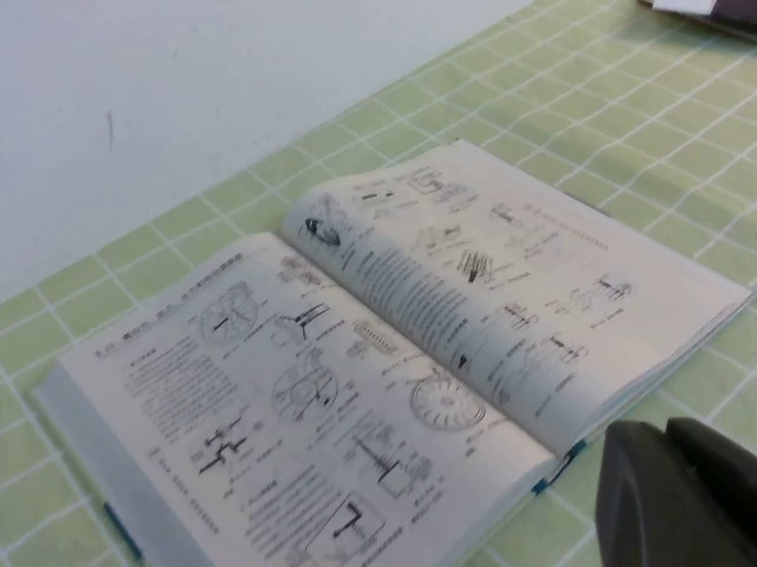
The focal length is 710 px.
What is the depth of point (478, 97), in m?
0.690
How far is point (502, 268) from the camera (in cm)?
48.7
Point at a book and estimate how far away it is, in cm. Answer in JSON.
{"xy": [382, 371], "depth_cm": 41.9}
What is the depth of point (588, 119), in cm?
63.8
